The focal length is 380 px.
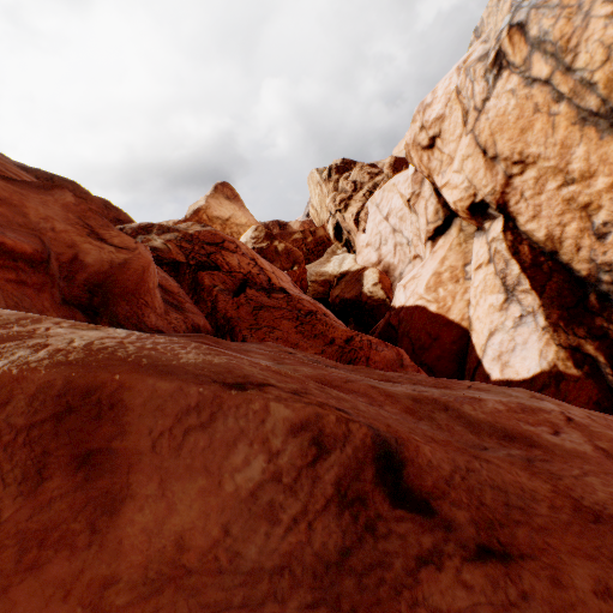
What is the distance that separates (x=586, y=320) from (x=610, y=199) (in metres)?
4.84

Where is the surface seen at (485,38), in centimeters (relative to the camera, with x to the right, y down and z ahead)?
(877, -1314, 1754)

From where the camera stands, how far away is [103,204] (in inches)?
1397

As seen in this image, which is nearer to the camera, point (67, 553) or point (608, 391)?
point (67, 553)

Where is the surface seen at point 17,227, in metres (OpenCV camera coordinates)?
(-5.87, -1.65, 7.96)

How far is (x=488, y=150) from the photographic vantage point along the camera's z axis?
16.9 meters

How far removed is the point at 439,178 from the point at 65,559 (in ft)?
74.4

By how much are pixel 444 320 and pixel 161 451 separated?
2079cm

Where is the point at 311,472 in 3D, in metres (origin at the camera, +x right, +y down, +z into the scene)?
(0.03, 0.91, 2.21)

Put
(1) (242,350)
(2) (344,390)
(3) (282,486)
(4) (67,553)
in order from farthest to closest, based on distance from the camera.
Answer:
1. (1) (242,350)
2. (2) (344,390)
3. (3) (282,486)
4. (4) (67,553)

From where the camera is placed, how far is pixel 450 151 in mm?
20074

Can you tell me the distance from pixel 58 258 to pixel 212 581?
27.8 feet

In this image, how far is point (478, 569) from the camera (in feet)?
7.84

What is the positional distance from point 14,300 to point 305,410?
6.49 m

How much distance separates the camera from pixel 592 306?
15.4 meters

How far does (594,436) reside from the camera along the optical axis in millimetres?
5004

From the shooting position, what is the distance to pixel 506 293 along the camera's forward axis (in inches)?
652

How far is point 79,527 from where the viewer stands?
1.72 metres

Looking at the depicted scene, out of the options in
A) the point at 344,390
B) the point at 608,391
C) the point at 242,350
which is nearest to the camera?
the point at 344,390

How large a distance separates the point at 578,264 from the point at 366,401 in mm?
15969

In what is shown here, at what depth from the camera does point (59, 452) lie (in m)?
1.78

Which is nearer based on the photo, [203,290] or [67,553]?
[67,553]

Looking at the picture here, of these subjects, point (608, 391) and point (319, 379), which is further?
point (608, 391)
